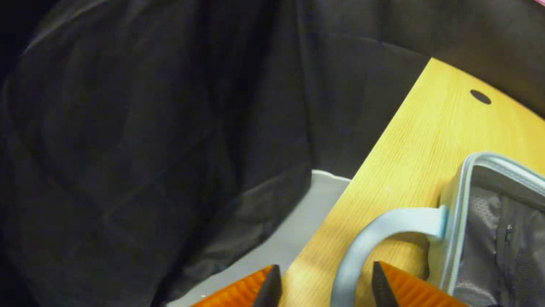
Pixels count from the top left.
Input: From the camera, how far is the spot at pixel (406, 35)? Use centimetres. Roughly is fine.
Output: 45 cm
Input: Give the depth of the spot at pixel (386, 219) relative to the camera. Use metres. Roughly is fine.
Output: 0.14 m
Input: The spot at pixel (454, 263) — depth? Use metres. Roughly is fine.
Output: 0.10 m
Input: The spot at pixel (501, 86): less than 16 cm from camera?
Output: no
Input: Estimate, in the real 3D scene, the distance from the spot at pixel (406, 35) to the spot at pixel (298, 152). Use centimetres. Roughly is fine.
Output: 57 cm
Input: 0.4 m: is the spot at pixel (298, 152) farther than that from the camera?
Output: yes
